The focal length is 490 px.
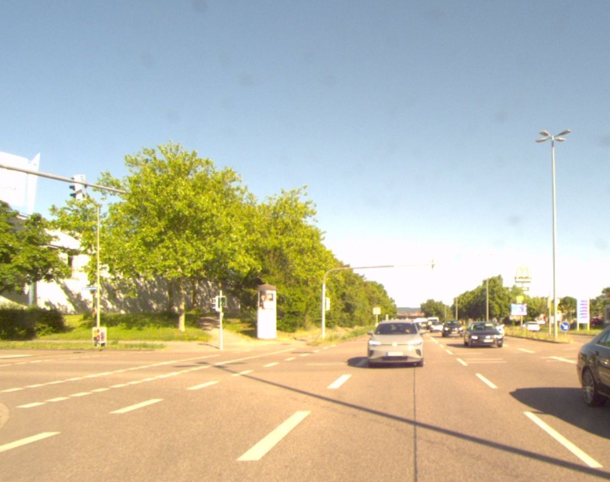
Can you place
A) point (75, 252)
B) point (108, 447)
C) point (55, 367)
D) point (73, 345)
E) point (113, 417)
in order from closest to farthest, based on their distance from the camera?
1. point (108, 447)
2. point (113, 417)
3. point (55, 367)
4. point (73, 345)
5. point (75, 252)

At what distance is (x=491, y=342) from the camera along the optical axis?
25548 millimetres

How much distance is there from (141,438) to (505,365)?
40.4ft

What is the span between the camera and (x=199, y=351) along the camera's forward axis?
2914 cm

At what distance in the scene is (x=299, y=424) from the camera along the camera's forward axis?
7.93 metres

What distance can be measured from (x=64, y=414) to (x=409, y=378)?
820 cm

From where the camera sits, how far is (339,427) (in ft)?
24.7

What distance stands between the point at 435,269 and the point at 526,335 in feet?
35.0

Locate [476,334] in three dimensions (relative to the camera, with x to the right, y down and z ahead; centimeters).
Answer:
(970, 513, 2595)

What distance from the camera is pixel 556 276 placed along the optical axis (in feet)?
101

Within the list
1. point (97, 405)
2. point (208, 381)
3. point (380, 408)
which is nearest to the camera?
point (380, 408)

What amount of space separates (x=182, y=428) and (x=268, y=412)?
5.36 ft

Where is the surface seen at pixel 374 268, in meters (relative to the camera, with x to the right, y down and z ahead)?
(5.20, 1.93, 35.02)

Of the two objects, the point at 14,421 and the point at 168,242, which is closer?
the point at 14,421

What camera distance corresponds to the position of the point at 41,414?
1009cm

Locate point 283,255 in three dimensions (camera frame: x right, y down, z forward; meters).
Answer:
(-1.57, 1.46, 48.10)

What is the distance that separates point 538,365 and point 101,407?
12860mm

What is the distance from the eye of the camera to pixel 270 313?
1481 inches

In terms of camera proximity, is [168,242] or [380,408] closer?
[380,408]

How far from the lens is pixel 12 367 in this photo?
19.6 meters

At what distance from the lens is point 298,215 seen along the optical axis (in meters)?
46.3

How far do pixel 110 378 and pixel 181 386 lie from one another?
3419 mm
